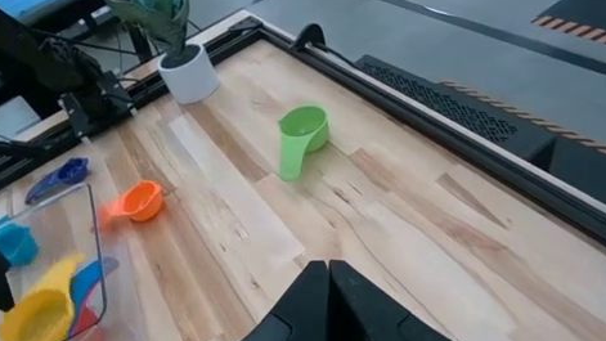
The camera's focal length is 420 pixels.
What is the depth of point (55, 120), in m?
0.913
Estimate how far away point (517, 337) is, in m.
0.381
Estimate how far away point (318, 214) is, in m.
0.542
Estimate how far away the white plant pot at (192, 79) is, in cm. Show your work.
Actual size ≈ 9.5 cm
Opposite edges: (166, 84), (212, 64)
Apparent size = sqrt((212 - 166)^2 + (84 - 64)^2) = 50 px
Distance = focal length * actual size / apparent size = 420 * 9.5 / 50 = 79.8 cm
